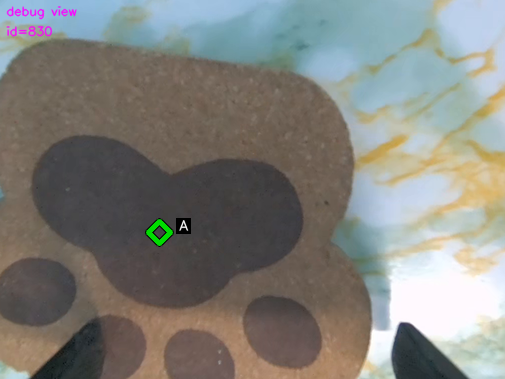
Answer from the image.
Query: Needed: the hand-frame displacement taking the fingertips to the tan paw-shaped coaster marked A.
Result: left: 2.1 cm, up: 3.0 cm, forward: 0.8 cm
